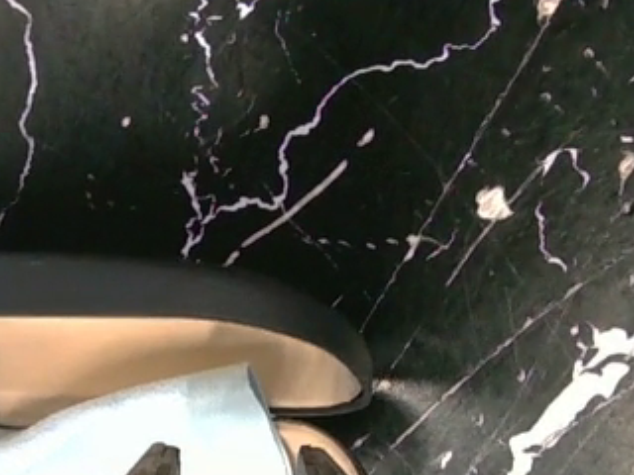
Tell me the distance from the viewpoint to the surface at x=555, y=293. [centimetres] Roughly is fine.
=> 15 centimetres
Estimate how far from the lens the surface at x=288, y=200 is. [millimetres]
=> 160 millimetres
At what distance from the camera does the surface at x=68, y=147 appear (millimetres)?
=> 168 millimetres
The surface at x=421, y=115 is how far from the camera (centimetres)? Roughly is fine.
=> 15 centimetres
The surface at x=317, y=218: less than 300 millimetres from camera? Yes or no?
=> yes
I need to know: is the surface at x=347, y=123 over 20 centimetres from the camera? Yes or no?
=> no
